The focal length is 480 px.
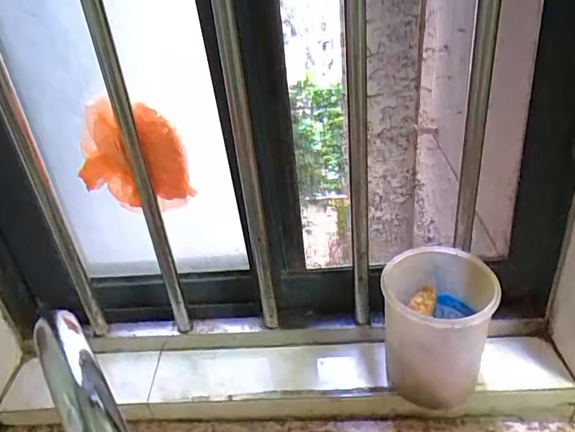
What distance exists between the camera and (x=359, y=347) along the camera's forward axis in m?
0.544

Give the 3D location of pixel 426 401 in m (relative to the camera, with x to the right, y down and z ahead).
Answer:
(0.132, 0.177, 0.458)

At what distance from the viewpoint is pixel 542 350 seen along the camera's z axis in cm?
51.9

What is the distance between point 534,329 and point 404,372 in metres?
0.185

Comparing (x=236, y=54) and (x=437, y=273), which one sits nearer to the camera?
(x=236, y=54)

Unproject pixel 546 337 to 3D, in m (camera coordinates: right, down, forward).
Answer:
(0.285, 0.133, 0.527)

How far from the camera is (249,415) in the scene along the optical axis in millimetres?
501

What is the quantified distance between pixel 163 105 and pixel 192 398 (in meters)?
0.351

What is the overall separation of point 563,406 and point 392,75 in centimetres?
37.6

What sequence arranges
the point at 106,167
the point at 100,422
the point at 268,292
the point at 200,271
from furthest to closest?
the point at 200,271 → the point at 268,292 → the point at 106,167 → the point at 100,422

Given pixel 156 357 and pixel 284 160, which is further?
pixel 156 357

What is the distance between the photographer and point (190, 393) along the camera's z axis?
50.3cm

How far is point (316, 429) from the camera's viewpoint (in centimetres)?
48.5

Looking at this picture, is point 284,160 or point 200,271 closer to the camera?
point 284,160

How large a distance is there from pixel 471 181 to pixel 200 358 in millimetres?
352

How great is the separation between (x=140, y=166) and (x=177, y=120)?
14.7cm

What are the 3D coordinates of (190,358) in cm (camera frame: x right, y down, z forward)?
(-11.2, 16.4, 55.1)

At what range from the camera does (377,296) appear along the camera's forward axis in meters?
0.535

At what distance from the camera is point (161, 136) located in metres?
0.447

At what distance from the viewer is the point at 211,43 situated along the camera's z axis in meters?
0.400

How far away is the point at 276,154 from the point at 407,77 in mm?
143

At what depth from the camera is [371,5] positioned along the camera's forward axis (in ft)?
1.548

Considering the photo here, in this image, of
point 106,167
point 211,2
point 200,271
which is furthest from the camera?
point 200,271
